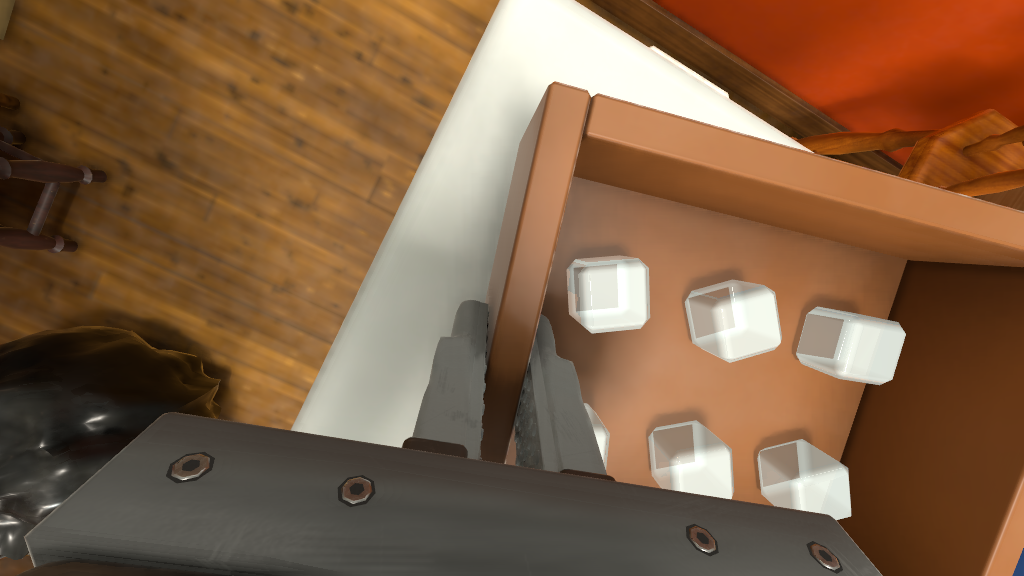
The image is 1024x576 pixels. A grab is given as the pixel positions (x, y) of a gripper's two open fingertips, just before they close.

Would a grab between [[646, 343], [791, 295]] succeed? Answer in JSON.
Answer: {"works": true}

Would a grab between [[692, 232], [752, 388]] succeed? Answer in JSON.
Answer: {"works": false, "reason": "blocked"}

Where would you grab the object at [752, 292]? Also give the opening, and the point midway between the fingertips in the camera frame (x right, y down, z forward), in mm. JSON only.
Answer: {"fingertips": [[677, 264], [762, 359]], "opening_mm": 60, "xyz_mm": [90, 11, 172]}

